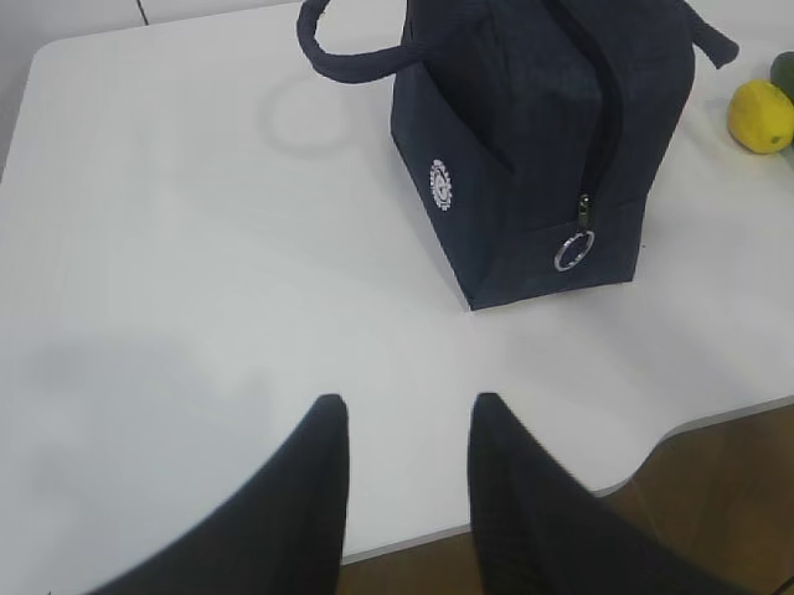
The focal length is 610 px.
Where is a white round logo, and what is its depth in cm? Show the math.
Pixel: (439, 176)
Edges: (438, 160), (443, 209)
Span in pixels = sqrt((443 - 438)**2 + (209 - 160)**2) = 49 px
Real span ~ 3.4 cm
Depth = focal length * real span / span in pixels = 610 * 3.4 / 49 = 42.3 cm
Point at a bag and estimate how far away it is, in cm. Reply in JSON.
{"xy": [536, 110], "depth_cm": 29.9}
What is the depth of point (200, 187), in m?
0.50
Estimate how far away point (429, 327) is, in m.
0.41
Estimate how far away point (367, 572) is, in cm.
32.3
